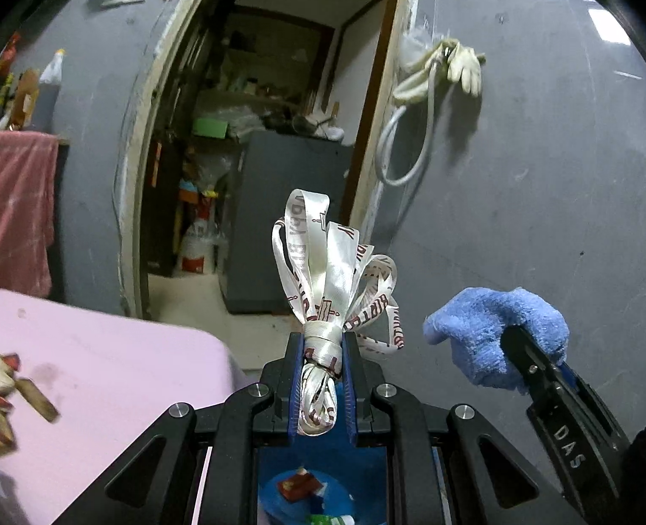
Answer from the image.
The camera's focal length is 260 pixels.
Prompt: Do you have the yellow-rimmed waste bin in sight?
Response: No.

